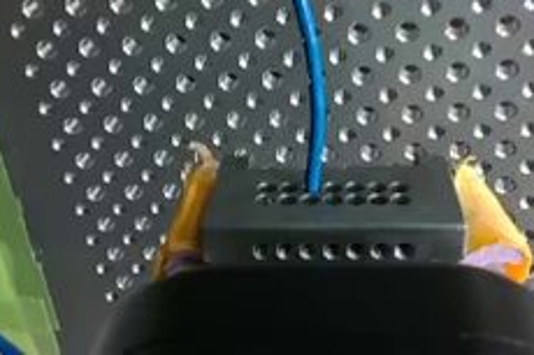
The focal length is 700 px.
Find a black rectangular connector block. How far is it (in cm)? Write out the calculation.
Pixel: (381, 216)
Edges: (207, 211), (460, 211)
Size in pixels = 460 - 207 = 253 px
Actual size ≈ 4.0 cm
Depth = focal length * actual size / size in pixels = 700 * 4.0 / 253 = 11.1 cm
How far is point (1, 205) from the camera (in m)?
0.362
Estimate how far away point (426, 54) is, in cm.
29.5
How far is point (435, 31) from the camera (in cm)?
28.8
